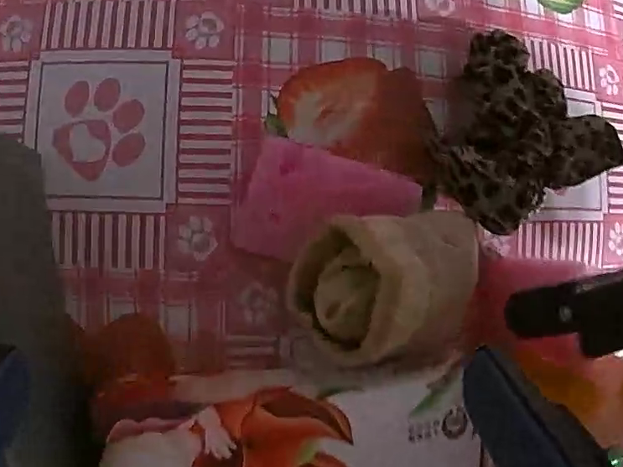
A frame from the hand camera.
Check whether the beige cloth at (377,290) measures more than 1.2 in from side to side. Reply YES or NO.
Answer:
YES
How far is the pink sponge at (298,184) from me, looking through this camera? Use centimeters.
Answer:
About 20.9 cm from the camera.
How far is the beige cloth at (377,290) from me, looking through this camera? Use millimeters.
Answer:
Depth: 173 mm.
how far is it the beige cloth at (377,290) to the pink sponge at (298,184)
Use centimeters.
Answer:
Best guess: 5.8 cm.
